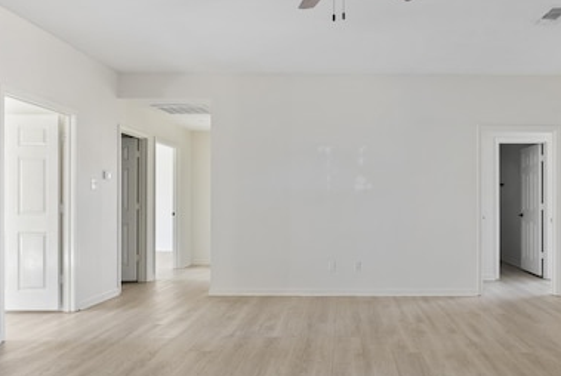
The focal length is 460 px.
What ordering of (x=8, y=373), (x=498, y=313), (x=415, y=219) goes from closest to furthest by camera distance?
(x=8, y=373)
(x=498, y=313)
(x=415, y=219)

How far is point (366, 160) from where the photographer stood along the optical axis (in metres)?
5.72

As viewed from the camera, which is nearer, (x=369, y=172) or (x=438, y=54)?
(x=438, y=54)

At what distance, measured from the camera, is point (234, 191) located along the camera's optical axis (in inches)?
234

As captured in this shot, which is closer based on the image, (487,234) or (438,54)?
(438,54)

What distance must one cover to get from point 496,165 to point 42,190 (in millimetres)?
5929

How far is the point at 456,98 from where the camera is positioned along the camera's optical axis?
5576 millimetres

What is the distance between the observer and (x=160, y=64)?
18.8 ft

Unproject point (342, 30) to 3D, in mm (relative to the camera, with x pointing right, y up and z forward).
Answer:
(599, 1465, 4261)

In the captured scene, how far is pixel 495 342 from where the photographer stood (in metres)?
3.60

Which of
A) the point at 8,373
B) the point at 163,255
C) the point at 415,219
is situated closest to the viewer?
the point at 8,373

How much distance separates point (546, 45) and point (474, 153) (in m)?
1.56

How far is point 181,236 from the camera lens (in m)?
8.77

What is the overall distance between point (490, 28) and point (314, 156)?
2.57 metres

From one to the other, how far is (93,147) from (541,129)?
17.8ft

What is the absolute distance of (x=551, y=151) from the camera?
5.49 m

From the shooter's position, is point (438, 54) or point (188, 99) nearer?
point (438, 54)

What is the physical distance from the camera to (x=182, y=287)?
6.61 metres

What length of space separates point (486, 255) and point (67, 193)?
18.7 ft

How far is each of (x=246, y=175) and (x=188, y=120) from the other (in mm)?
2650

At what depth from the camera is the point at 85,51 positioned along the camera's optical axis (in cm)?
539

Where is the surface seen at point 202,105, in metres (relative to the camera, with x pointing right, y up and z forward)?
(-1.02, 1.12, 6.53)

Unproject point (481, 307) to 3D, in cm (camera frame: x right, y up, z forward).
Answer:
(229, -136, 486)
